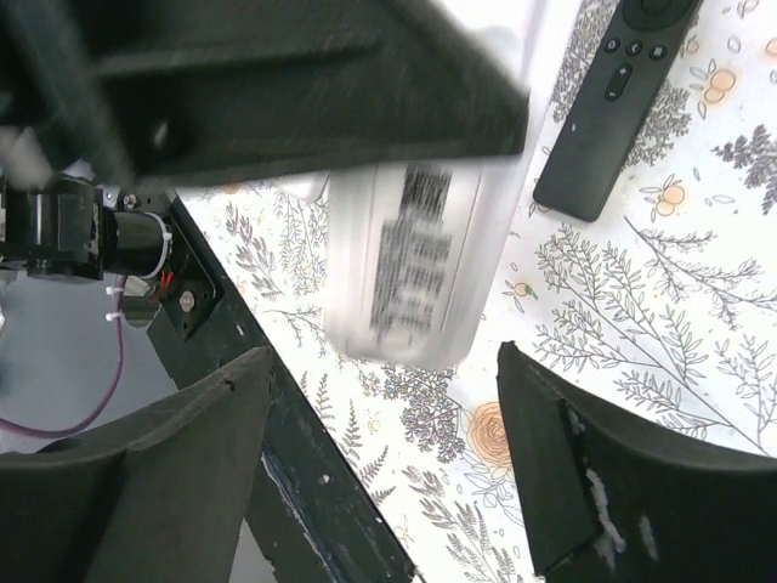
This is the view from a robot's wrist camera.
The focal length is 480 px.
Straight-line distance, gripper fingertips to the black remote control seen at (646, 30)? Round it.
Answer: 23 centimetres
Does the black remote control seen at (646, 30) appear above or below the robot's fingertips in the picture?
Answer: above
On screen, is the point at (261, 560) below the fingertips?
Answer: yes
